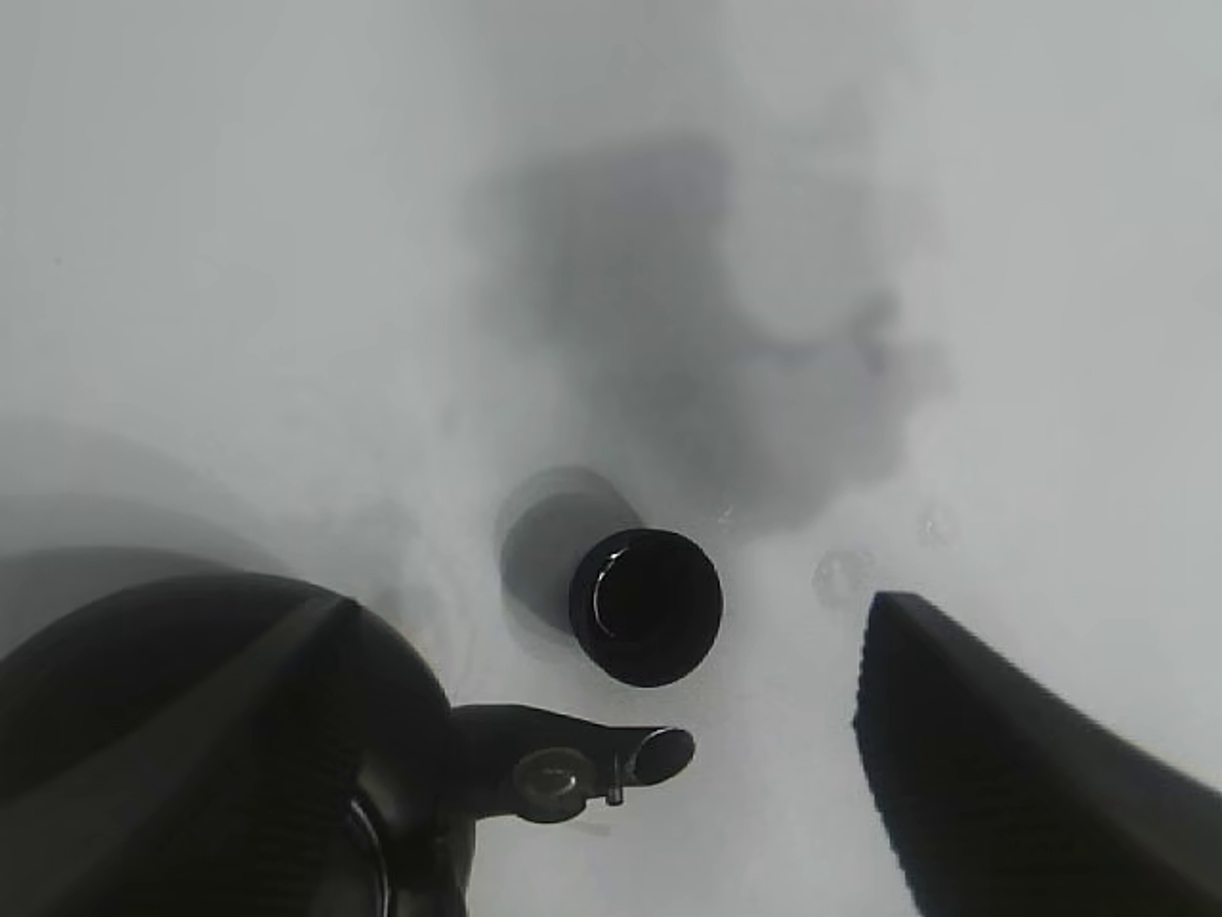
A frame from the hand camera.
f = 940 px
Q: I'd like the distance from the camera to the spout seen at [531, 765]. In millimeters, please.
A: about 262 mm
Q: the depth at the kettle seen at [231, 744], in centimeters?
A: about 8.3 cm
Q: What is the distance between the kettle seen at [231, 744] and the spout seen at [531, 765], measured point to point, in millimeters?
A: about 192 mm
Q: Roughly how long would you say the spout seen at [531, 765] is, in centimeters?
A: about 6.1 cm
